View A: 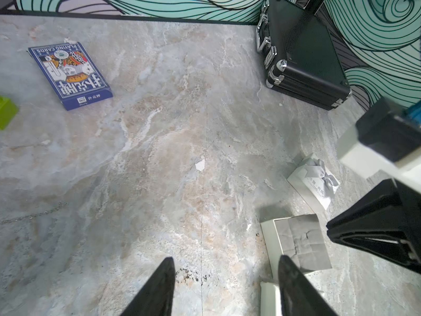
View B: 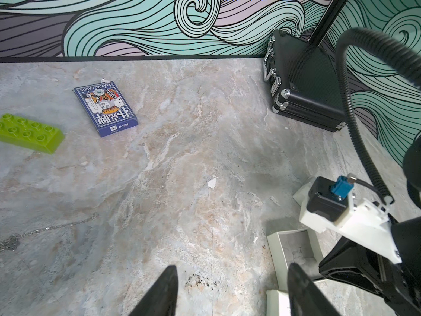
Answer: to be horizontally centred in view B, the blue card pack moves right.
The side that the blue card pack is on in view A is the left.
